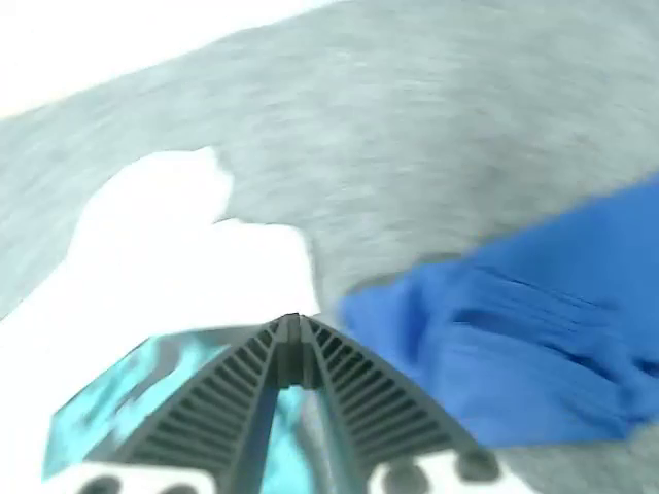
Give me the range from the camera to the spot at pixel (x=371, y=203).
13.1 inches

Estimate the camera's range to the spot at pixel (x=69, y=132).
16.1 inches

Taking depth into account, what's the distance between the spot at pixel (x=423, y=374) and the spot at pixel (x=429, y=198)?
4.7 inches

